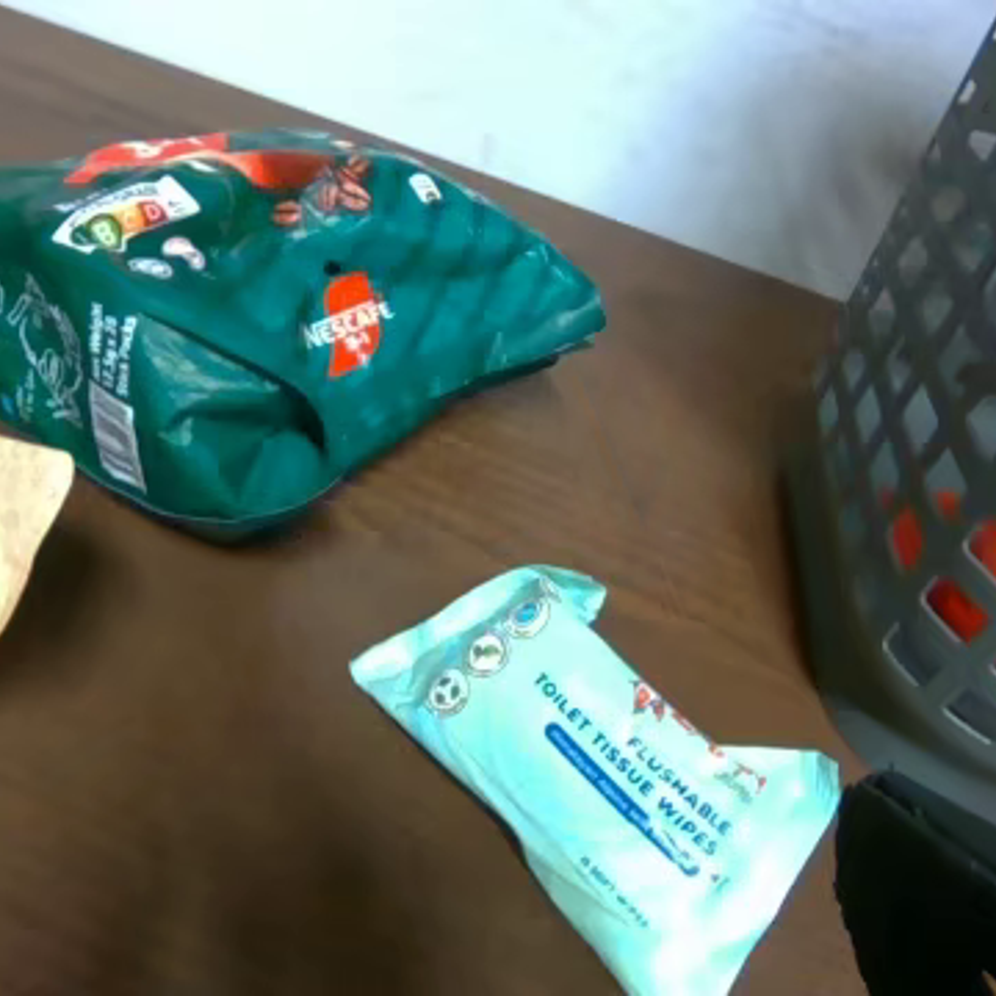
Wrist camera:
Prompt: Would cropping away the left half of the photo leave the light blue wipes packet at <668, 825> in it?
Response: yes

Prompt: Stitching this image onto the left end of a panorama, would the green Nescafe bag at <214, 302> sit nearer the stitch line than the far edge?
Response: no

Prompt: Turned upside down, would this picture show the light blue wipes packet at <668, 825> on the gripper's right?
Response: no

